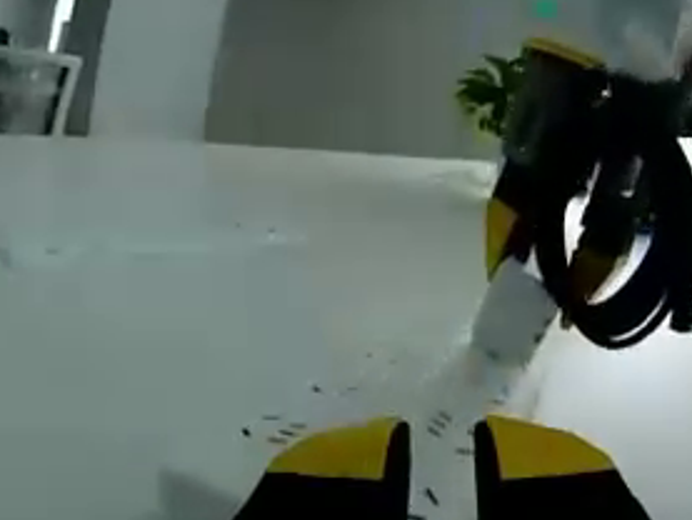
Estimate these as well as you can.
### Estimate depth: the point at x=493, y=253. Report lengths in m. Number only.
0.285

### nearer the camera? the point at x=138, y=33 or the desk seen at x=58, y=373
desk seen at x=58, y=373

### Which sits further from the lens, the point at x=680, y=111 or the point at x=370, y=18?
point at x=370, y=18

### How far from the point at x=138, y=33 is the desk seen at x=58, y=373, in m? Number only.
2.767

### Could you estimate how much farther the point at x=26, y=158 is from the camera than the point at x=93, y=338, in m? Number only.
0.369

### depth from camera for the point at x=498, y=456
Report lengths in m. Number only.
0.094

